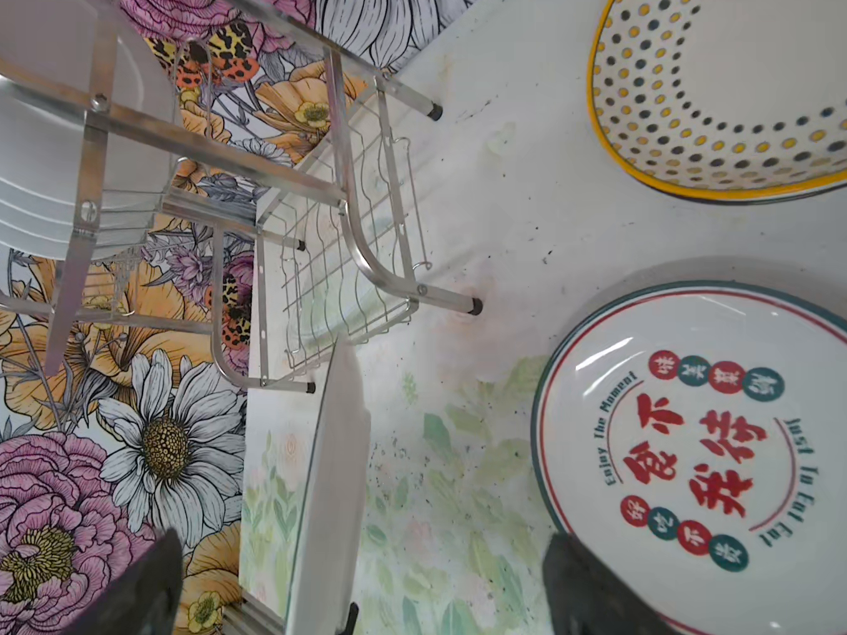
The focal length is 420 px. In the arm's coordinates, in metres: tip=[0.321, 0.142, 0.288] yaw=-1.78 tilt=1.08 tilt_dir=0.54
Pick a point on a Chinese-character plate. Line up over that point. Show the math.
Chinese-character plate: pixel (748, 461)
Spot straight below the gripper: (710, 471)
Error right in the picture ~ 0.019 m
Error up in the picture ~ 0.007 m
Picture right, in the arm's axes = (cos(yaw), sin(yaw)) = (cos(-1.78), sin(-1.78)) = (-0.208, -0.978)
Picture up, in the arm's axes = (-sin(yaw), cos(yaw)) = (0.978, -0.208)
Move = error right * picture right + error up * picture up = 0.019 * (-0.208, -0.978) + 0.007 * (0.978, -0.208) = (0.003, -0.020) m
Target = tip + move = (0.321, 0.142) + (0.003, -0.020) = (0.324, 0.122) m
Distance to move = sqrt(0.003**2 + (-0.020)**2) = 0.02022 m
Lined up to begin with (within 0.02 m)? 0.02022 >= 0.02, so no
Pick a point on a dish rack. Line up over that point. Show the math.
Dish rack: pixel (336, 198)
Spot straight below the gripper: (710, 471)
Error right in the picture ~ -0.176 m
Error up in the picture ~ 0.196 m
Picture right, in the arm's axes = (cos(yaw), sin(yaw)) = (cos(-1.78), sin(-1.78)) = (-0.208, -0.978)
Picture up, in the arm's axes = (-sin(yaw), cos(yaw)) = (0.978, -0.208)
Move = error right * picture right + error up * picture up = -0.176 * (-0.208, -0.978) + 0.196 * (0.978, -0.208) = (0.228, 0.131) m
Target = tip + move = (0.321, 0.142) + (0.228, 0.131) = (0.549, 0.273) m
Distance to move = sqrt(0.228**2 + 0.131**2) = 0.263 m
Lined up to begin with (within 0.02 m)? 0.263 >= 0.02, so no
